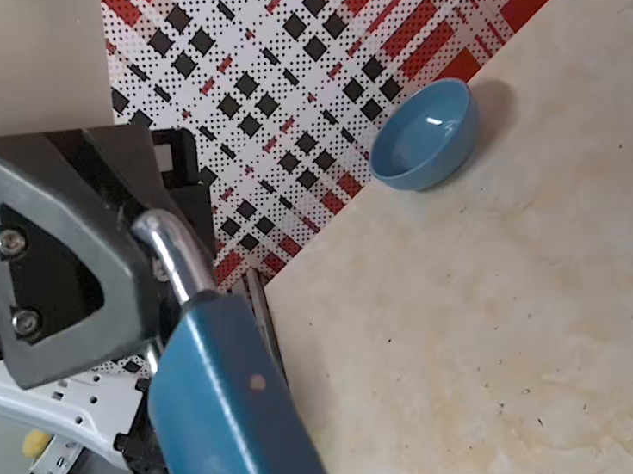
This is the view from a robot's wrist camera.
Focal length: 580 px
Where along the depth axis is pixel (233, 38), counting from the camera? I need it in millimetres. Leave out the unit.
648
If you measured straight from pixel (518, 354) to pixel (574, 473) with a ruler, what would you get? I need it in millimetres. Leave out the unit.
89
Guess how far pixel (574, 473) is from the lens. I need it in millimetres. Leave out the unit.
362
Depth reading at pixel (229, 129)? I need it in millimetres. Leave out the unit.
694
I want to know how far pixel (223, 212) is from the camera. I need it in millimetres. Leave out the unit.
740
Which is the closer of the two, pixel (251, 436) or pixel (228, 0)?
pixel (251, 436)
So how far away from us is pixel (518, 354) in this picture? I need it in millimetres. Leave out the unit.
434
